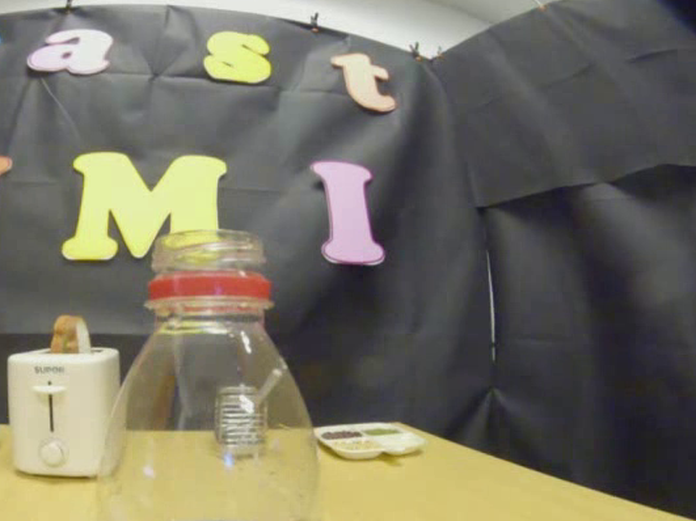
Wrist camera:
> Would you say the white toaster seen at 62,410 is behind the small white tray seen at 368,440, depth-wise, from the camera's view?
no
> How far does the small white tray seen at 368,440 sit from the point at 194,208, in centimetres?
about 63.6cm
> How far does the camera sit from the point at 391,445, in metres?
about 0.564m
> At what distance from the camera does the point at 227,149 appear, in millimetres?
about 978mm
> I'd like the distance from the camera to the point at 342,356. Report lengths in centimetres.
about 91.8cm
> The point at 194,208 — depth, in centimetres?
about 88.1cm
